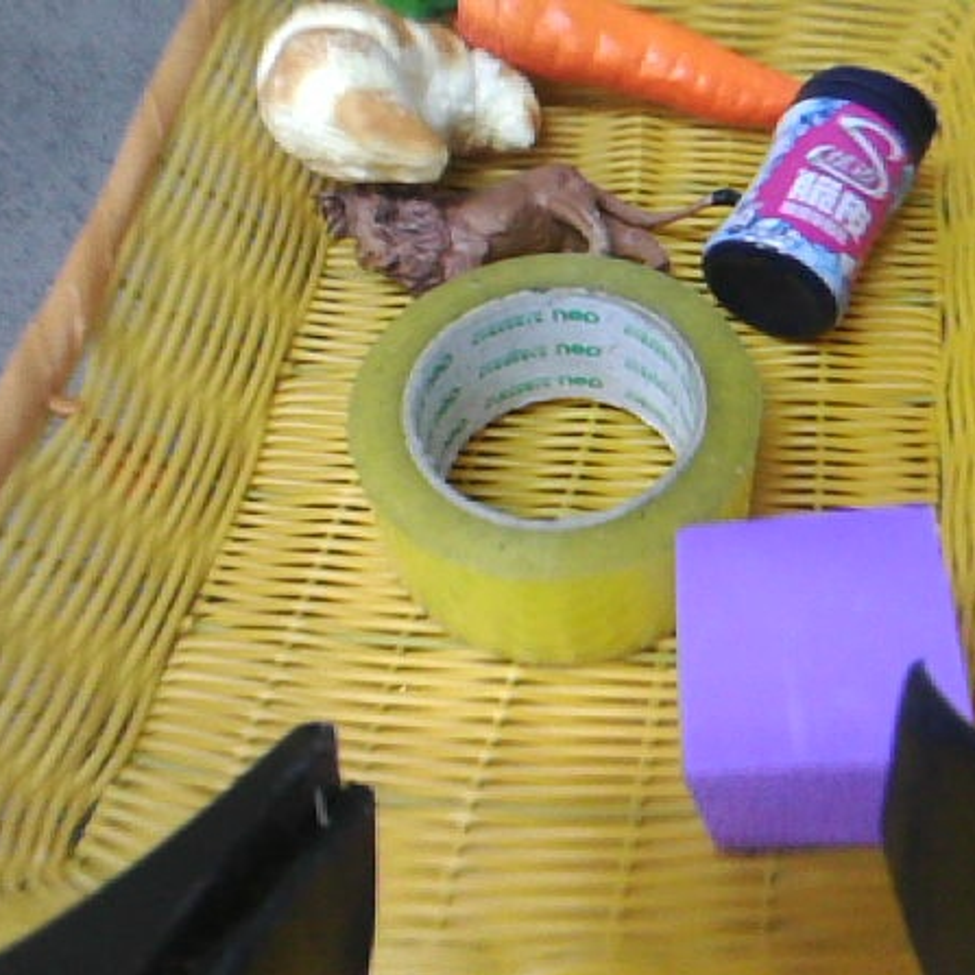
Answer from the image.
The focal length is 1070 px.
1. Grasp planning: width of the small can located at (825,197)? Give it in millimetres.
Something like 42 mm.
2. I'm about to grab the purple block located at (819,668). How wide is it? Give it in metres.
That'd be about 0.058 m.
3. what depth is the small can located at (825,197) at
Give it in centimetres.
Around 32.8 cm.
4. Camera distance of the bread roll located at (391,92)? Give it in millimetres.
The camera is 328 mm from the bread roll located at (391,92).
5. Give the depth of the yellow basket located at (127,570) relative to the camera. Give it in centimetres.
Estimated at 29.6 cm.
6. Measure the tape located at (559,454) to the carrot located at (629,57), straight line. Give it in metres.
Around 0.154 m, point to point.
